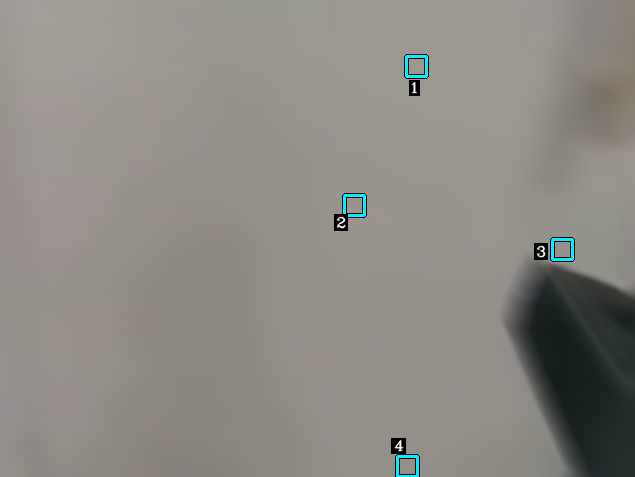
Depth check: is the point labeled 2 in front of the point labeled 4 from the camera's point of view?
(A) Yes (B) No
(A)
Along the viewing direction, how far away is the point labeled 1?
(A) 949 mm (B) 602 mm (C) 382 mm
(B)
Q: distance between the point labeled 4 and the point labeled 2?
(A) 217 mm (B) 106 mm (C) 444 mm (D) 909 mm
(A)
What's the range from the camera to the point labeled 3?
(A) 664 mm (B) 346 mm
(A)
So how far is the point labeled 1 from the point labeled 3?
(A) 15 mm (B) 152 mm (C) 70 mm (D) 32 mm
(B)
